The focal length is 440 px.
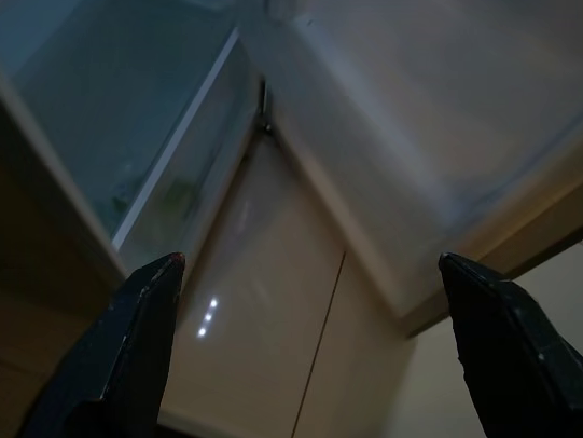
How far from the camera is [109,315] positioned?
77 millimetres

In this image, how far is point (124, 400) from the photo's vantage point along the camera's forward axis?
0.225 ft

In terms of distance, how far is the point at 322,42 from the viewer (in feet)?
1.640

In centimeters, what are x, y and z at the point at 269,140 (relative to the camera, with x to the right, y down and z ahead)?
(-4.3, -15.5, 86.9)

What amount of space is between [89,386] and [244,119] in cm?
77.4

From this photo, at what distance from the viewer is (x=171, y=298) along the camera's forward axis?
0.098 meters

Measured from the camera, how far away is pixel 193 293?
752 millimetres

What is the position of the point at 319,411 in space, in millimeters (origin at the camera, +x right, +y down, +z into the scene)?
(45, 312, 713)

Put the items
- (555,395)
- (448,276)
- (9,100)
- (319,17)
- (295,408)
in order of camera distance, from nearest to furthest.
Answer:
(555,395) → (448,276) → (9,100) → (319,17) → (295,408)

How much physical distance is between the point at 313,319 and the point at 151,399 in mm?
707

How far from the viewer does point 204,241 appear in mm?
775

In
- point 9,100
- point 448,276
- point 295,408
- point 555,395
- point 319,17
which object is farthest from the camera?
point 295,408

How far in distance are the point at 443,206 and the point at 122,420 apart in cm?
40.1

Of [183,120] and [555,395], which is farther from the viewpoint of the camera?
[183,120]

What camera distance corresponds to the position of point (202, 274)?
0.764m

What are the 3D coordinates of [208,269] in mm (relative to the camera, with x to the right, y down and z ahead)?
(-146, 88, 768)

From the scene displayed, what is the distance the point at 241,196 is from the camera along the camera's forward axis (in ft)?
2.686

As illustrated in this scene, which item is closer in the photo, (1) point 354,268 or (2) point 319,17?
(2) point 319,17

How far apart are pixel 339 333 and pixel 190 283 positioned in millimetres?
274

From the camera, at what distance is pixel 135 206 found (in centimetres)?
52.1

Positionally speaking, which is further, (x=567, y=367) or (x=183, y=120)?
(x=183, y=120)

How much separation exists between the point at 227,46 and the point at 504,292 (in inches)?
26.04
